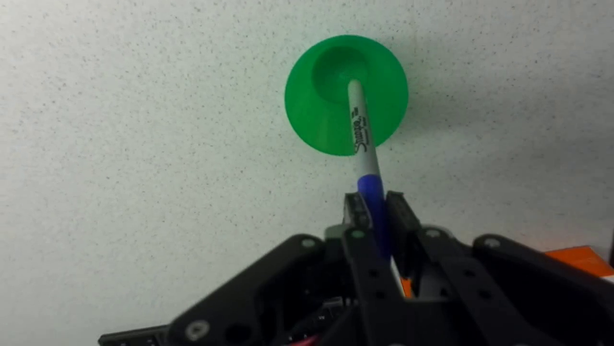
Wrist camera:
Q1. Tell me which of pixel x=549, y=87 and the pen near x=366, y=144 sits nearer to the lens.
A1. the pen near x=366, y=144

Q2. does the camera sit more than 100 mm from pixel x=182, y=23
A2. yes

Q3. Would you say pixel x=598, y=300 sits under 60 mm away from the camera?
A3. no

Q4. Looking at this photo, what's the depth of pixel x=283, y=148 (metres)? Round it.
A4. 0.33 m

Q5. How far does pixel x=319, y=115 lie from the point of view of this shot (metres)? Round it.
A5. 0.24 m

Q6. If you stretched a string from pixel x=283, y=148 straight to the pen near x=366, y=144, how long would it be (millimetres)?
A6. 151 mm

